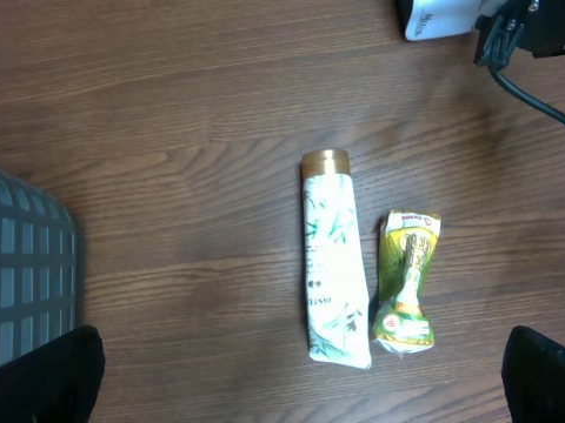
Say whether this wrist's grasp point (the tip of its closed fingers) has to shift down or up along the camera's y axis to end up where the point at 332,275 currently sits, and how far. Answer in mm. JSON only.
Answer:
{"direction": "down", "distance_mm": 26}

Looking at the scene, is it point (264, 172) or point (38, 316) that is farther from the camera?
point (264, 172)

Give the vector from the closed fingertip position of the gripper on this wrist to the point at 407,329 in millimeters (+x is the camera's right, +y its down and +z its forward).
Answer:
(107, 69, 233)

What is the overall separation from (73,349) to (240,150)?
1.147 feet

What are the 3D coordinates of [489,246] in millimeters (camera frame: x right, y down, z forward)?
(224, 38, 404)

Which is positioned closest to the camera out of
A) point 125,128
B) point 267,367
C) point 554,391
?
point 554,391

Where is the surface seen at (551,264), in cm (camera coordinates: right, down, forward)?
(29.1, 5.8, 40.1)

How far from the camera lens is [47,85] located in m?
0.43

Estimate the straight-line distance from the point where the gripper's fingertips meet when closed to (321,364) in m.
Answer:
0.32

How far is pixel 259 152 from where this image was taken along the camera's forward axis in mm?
422

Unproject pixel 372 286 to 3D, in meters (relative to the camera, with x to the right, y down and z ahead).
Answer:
(0.095, 0.079, 0.401)

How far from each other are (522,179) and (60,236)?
0.47 meters

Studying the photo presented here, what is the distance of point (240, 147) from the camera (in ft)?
1.39

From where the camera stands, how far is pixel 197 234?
41.1 centimetres

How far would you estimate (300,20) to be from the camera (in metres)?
0.44

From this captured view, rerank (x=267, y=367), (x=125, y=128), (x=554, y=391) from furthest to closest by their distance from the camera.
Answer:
1. (x=125, y=128)
2. (x=267, y=367)
3. (x=554, y=391)

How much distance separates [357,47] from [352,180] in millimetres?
156

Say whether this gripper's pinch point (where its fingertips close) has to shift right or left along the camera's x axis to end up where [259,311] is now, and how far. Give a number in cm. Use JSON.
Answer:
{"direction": "left", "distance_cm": 2.6}

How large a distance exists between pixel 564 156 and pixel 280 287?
349 millimetres

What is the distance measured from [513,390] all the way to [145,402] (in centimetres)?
39.4

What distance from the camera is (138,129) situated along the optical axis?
427 mm

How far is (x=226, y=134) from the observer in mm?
425

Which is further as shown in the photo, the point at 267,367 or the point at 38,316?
the point at 267,367

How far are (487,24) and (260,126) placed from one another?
0.797ft

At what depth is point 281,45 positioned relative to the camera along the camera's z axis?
0.44 m

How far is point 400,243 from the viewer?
36.3 centimetres

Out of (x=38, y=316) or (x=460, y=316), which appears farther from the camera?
(x=460, y=316)
